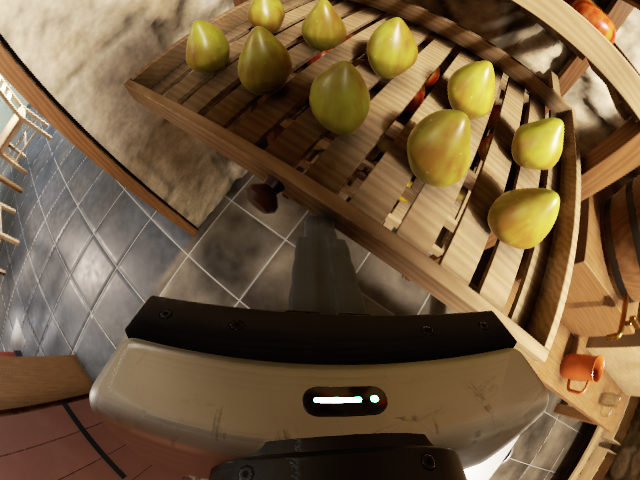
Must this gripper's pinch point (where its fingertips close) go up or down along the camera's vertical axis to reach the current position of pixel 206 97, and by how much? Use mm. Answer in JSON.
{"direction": "up", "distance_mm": 171}

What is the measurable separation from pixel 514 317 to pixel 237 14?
1.891ft

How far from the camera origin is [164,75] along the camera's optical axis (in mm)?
281

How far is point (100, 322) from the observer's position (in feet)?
3.144

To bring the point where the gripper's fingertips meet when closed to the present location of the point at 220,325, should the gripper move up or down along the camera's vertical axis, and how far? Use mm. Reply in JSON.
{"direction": "down", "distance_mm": 33}

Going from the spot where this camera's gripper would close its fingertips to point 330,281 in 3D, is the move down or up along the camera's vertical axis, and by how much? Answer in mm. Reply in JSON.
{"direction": "down", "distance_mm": 27}

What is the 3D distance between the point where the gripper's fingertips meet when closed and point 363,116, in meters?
0.109

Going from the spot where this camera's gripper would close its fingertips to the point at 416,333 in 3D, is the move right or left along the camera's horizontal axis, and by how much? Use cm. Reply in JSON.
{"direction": "right", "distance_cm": 3.1}

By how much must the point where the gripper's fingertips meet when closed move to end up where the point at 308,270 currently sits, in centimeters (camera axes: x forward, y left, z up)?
(-8.5, 0.4, -2.3)

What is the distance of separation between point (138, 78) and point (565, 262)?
1.877ft

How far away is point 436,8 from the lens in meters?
0.470

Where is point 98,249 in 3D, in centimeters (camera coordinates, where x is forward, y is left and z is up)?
(106.8, 124.8, -5.4)

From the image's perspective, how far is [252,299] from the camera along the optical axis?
3.359 ft

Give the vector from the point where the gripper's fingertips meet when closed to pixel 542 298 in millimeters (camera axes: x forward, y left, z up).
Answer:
(-17, -233, -69)

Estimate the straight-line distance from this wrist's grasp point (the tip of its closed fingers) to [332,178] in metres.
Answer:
0.056

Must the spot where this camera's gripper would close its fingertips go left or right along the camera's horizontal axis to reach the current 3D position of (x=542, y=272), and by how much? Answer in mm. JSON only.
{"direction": "right", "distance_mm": 249}

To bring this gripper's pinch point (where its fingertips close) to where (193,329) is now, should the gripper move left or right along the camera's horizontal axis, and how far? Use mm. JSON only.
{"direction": "left", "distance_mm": 35}

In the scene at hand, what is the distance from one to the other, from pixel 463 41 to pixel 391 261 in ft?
1.426

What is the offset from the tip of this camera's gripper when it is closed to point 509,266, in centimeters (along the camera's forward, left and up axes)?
(0.3, -19.4, -3.5)

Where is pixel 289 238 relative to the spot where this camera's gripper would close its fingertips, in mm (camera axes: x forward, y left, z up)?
(891, 130, -2)
